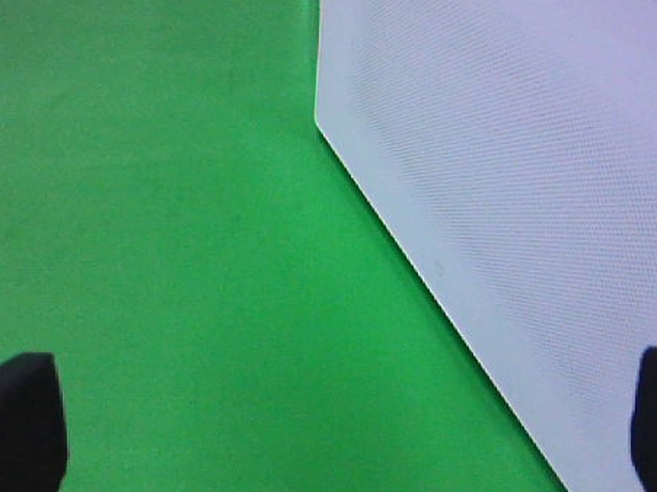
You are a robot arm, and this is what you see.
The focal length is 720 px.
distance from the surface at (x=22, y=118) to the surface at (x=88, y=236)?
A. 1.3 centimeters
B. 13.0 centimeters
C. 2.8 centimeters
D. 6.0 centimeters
B
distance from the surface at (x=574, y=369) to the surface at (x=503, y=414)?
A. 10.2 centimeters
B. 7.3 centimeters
B
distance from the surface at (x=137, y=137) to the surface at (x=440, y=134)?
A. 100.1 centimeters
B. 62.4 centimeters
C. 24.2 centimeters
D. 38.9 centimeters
C
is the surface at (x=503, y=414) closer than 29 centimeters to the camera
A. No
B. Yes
A
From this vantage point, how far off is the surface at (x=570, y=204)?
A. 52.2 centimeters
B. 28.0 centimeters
B
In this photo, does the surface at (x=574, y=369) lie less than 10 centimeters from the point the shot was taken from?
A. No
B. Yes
A
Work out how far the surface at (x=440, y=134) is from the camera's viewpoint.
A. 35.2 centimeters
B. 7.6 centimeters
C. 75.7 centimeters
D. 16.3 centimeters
A
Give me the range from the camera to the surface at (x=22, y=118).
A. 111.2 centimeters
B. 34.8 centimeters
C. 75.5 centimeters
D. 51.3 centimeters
D
